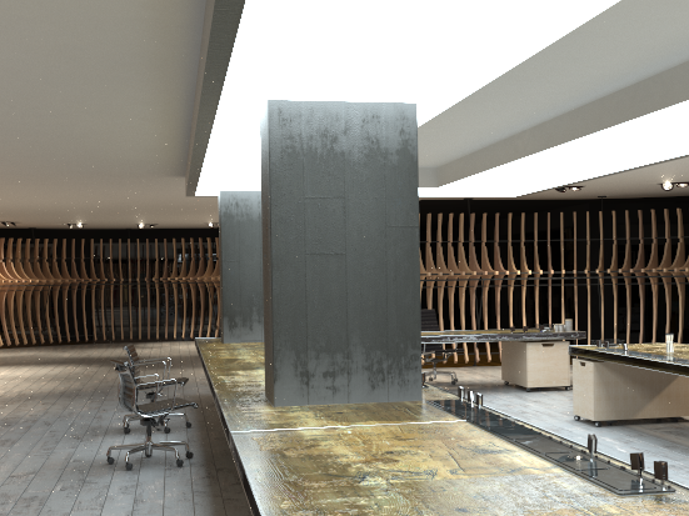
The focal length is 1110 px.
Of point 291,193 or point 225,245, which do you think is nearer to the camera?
point 291,193

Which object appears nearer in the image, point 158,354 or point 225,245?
point 225,245

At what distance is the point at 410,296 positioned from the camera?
6652mm

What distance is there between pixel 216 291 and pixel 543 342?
14.5 metres

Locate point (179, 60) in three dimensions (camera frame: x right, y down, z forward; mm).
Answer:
(-955, -1150, 6635)

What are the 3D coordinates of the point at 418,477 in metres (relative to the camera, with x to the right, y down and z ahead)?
(0.27, 0.82, 4.09)

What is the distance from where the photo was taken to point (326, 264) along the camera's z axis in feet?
21.6

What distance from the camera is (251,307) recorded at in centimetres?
1322

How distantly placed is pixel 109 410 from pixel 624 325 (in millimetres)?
12562

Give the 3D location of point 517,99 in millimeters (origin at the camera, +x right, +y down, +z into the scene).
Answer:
(1255, -1154, 8024)

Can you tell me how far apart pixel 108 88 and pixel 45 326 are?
74.8 ft

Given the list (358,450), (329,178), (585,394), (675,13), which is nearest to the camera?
(358,450)

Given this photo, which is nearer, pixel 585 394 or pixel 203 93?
pixel 203 93

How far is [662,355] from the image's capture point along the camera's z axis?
966 cm

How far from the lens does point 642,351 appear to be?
10.2 metres

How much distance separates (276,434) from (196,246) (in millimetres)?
24834

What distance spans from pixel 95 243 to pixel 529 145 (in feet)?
70.5

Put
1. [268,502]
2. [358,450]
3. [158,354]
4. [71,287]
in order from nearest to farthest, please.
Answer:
[268,502] < [358,450] < [158,354] < [71,287]

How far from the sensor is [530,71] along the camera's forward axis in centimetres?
694

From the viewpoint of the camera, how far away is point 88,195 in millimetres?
16963

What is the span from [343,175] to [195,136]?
199cm

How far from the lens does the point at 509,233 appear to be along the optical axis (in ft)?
59.6

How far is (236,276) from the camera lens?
1320 centimetres
